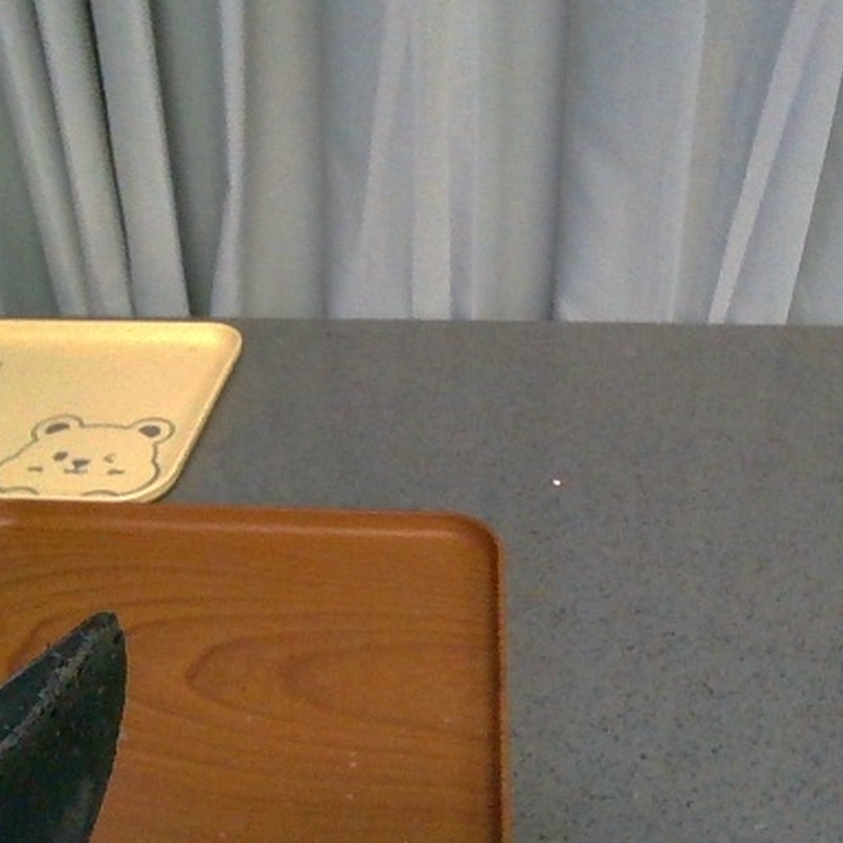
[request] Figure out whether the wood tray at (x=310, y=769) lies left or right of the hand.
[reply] left
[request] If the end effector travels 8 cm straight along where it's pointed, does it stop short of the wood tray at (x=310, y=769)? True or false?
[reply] true
